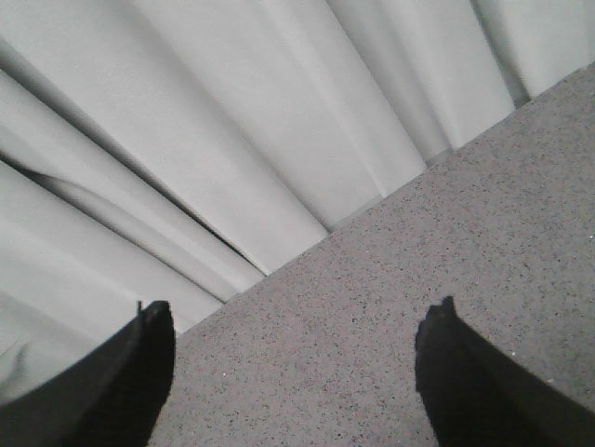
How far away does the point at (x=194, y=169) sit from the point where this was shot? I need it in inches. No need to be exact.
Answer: ~19 in.
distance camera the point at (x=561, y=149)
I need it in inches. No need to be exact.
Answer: ~21 in.
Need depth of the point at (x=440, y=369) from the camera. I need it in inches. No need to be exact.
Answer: ~4 in.
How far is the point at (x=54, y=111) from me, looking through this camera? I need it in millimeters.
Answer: ~428 mm.
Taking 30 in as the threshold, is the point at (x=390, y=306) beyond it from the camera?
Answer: No.
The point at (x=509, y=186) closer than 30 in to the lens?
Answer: Yes.
